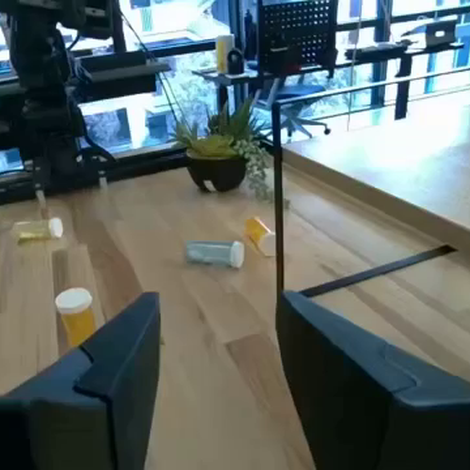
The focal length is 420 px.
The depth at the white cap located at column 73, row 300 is 32.0 cm.
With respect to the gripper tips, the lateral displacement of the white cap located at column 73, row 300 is 9.5 cm to the left.
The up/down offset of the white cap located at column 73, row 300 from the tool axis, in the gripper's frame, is 10.3 cm down.
